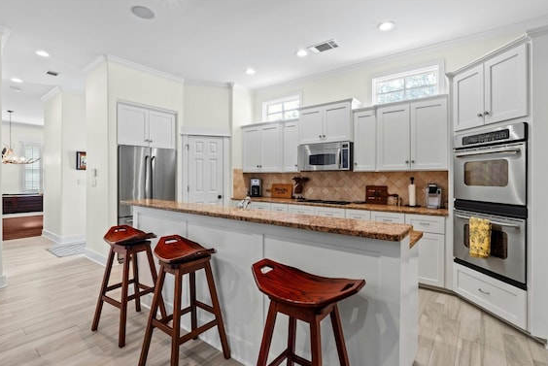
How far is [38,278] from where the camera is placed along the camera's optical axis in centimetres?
377

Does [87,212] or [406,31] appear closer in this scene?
[406,31]

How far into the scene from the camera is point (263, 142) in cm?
517

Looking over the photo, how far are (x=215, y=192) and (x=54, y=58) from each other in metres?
3.04

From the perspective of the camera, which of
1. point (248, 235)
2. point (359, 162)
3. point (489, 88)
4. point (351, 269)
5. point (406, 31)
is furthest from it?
point (359, 162)

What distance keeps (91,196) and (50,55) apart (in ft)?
6.75

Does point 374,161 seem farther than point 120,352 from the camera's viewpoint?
Yes

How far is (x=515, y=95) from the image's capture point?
2.38m

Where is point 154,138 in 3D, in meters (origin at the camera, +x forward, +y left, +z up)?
(4.71, 1.91, 0.72)

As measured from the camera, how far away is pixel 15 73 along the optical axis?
16.0 ft

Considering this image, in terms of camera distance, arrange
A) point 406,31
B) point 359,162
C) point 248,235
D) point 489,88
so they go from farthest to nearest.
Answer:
point 359,162
point 406,31
point 489,88
point 248,235

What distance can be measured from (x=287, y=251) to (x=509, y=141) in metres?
2.17

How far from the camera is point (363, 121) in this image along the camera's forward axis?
4019 mm

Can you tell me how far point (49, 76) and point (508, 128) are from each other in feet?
21.1

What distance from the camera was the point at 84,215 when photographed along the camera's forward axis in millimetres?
5986

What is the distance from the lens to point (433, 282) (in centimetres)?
323

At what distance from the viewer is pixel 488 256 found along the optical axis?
8.52ft

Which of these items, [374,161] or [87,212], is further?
[87,212]

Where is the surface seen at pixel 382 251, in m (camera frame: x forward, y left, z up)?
(1.40, -0.54, -0.34)

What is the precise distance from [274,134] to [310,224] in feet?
11.9

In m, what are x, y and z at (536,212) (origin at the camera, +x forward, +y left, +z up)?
(2.21, -2.07, -0.23)

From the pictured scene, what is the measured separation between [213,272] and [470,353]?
202cm

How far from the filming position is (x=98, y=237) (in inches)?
173
